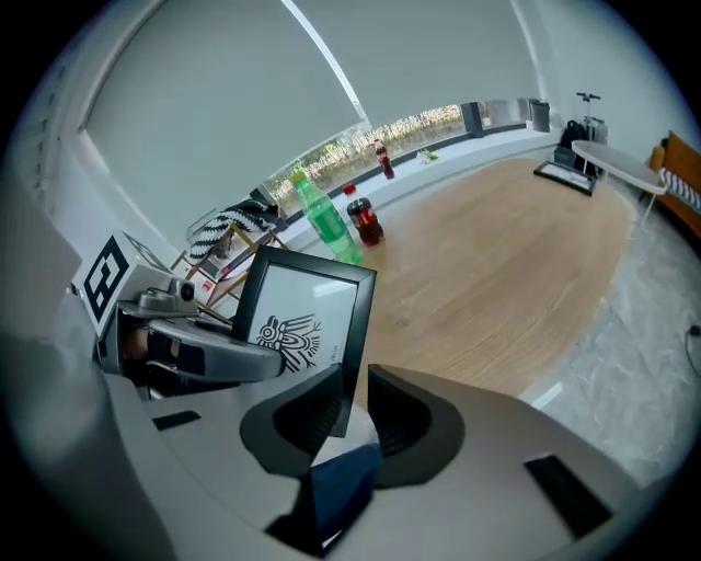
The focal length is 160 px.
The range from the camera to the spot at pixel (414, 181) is 90 centimetres.
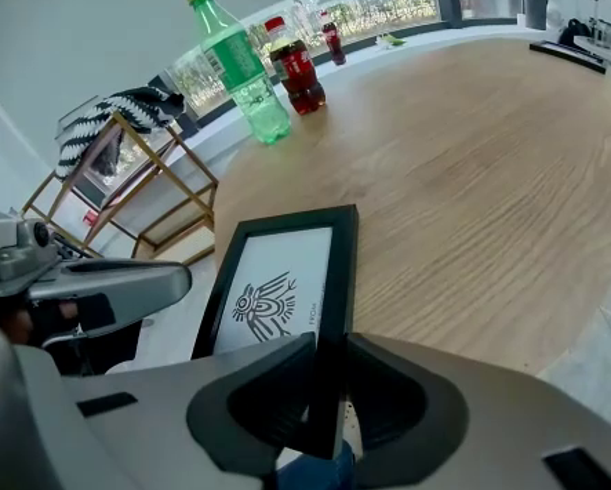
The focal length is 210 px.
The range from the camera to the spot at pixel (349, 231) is 14 centimetres.
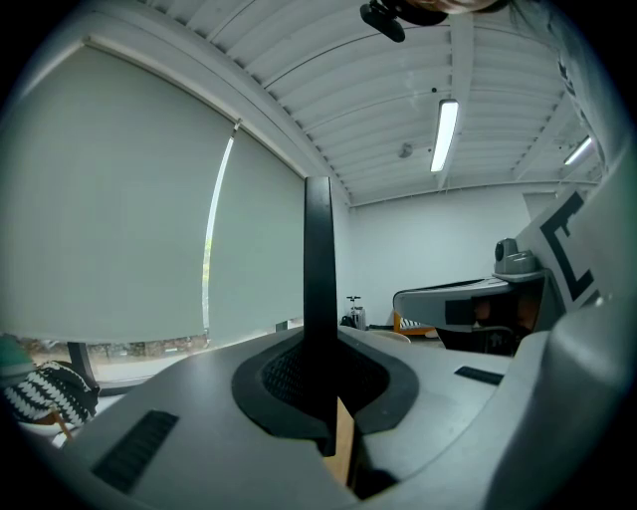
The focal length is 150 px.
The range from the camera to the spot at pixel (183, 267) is 79 centimetres.
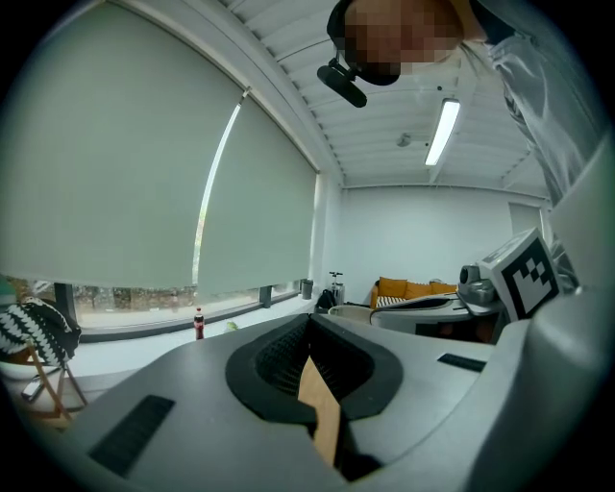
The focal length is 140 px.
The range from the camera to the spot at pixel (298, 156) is 205 centimetres.
